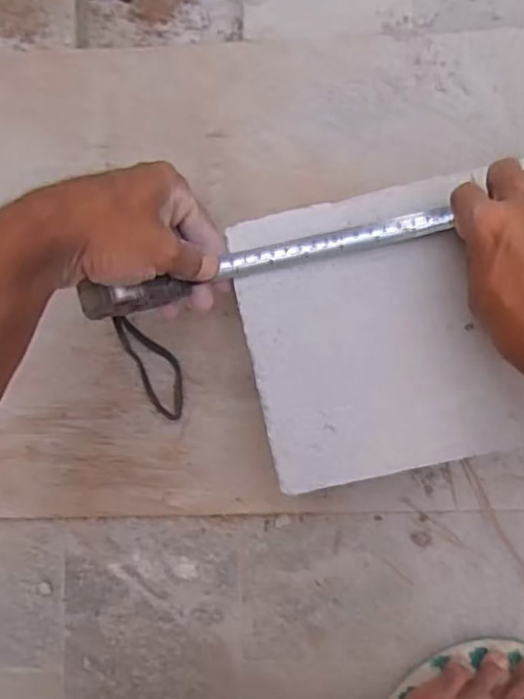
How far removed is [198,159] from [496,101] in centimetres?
24.6

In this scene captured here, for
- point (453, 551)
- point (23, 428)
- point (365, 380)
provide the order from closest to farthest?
point (365, 380), point (453, 551), point (23, 428)

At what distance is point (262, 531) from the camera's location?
0.508 meters

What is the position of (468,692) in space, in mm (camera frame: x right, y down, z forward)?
(154, 256, 446)

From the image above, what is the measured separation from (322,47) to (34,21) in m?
0.251

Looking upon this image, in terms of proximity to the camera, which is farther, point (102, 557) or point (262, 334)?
point (102, 557)

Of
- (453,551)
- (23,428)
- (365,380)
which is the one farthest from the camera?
(23,428)

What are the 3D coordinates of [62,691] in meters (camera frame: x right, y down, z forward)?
(-0.164, 0.282, 0.510)

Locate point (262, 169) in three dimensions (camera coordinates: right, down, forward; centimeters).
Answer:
(0.1, -14.7, 54.0)

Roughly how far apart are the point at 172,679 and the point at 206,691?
0.030 meters

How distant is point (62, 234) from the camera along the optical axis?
35.1cm

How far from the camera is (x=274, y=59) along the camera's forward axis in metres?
0.547

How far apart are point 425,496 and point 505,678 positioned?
0.146 metres

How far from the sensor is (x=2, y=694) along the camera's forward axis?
517mm

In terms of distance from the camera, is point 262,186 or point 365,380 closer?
point 365,380

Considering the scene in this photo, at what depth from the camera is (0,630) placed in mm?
524

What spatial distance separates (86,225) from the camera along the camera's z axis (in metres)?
0.358

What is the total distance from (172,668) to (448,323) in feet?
1.148

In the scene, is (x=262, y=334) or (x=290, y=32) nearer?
(x=262, y=334)

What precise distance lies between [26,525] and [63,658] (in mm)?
114

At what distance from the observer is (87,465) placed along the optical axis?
52.5 cm

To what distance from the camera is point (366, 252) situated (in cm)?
43.8

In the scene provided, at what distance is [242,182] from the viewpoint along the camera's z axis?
54.1 cm
